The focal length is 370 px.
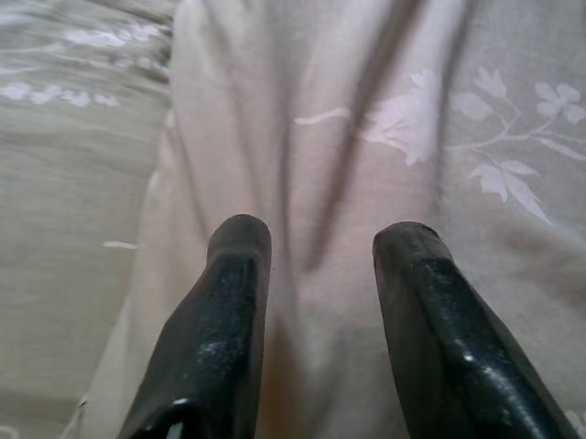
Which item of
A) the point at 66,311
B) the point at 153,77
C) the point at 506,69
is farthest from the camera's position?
the point at 153,77

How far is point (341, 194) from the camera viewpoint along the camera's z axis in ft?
0.493

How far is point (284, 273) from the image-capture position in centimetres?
13.3

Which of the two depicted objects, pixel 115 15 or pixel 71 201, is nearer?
pixel 71 201

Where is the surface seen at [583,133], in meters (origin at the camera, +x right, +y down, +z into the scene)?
(0.177, -0.053, 0.223)

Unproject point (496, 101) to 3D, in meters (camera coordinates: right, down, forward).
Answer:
(0.117, -0.069, 0.212)

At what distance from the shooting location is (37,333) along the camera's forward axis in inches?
7.41

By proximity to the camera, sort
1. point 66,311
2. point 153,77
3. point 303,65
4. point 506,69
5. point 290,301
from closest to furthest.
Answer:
point 290,301 < point 303,65 < point 66,311 < point 506,69 < point 153,77

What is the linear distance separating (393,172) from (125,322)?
15.9 cm

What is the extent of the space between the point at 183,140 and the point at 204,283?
0.429 feet

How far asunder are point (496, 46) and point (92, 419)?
0.316m

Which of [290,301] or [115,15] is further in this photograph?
[115,15]

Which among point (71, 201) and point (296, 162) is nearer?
point (296, 162)

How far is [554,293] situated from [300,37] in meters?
0.170

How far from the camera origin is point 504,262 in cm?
16.4

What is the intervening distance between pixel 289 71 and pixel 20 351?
0.631 feet

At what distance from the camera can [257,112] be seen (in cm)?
16.1

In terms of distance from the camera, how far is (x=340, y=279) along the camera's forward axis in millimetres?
134

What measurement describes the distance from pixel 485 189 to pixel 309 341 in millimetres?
119

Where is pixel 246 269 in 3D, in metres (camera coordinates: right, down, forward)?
(-0.009, 0.010, 0.071)

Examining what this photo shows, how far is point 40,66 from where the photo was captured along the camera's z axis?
0.242m

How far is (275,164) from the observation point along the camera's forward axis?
0.152 meters

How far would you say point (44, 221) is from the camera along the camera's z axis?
0.208 m
